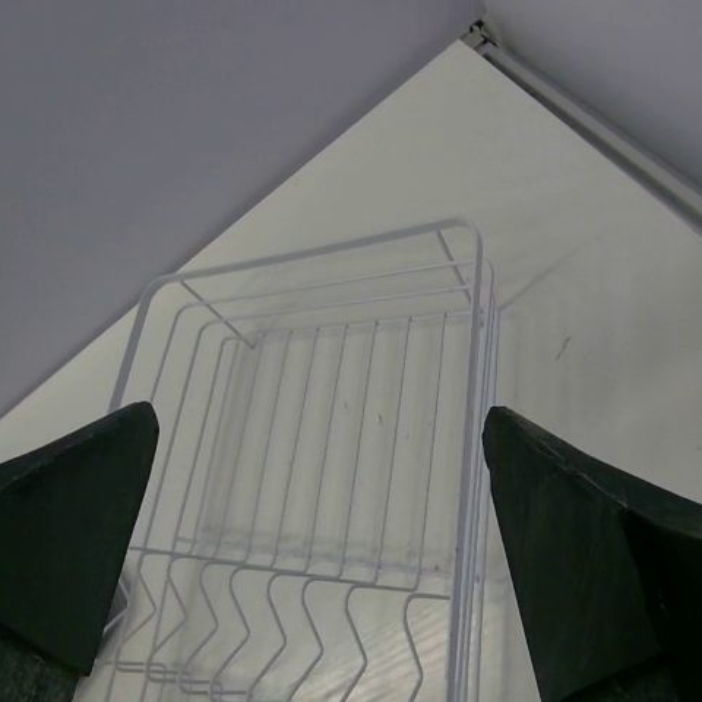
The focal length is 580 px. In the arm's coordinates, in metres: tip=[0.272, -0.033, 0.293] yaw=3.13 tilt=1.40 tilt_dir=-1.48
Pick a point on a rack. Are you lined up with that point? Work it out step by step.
Rack: at (304, 563)
Where the gripper would land if lowered vertically: (565, 560)
Error right in the image ≈ -0.192 m
Error up in the image ≈ 0.012 m
Image right, in the arm's axes = (cos(yaw), sin(yaw)) = (cos(3.13), sin(3.13)) = (-1.000, 0.012)
Image up, in the arm's axes = (-sin(yaw), cos(yaw)) = (-0.012, -1.000)
Move = error right · image right + error up · image up = -0.192 · (-1.000, 0.012) + 0.012 · (-0.012, -1.000) = (0.192, -0.014) m
New position = tip + move = (0.272, -0.033) + (0.192, -0.014) = (0.464, -0.047) m
Length of the move = √(0.192² + (-0.014)²) = 0.193 m
Lined up (within 0.02 m)? 0.193 ≥ 0.02, so no
